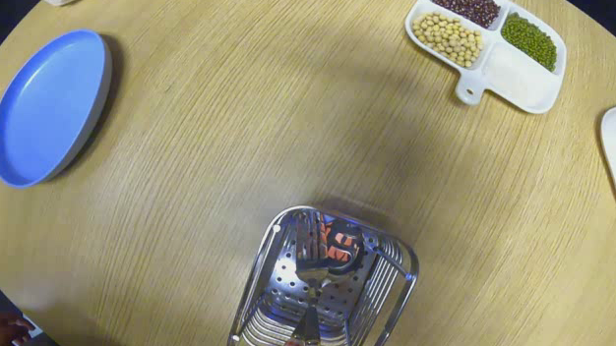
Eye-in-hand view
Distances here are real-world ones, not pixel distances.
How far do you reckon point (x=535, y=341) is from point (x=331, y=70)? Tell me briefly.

Close to 0.342 m.

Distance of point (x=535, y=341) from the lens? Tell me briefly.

I'd estimate 0.207 m.

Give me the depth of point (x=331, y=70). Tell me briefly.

It's about 0.268 m away.

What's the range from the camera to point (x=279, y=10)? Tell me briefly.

The depth is 0.284 m.

